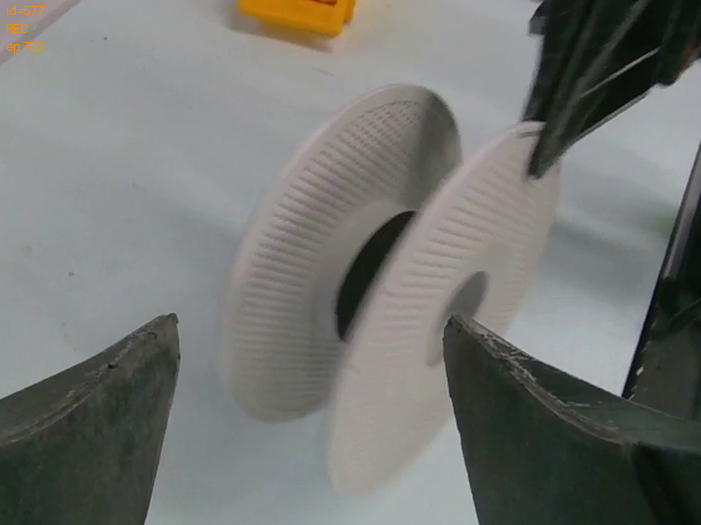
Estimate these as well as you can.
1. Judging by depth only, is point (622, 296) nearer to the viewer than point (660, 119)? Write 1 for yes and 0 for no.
1
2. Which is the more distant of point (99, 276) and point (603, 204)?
Point (603, 204).
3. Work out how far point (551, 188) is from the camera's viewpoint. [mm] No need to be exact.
About 282 millimetres.
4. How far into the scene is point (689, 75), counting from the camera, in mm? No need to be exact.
About 638 millimetres.
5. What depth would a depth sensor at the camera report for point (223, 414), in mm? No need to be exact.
About 419 millimetres.
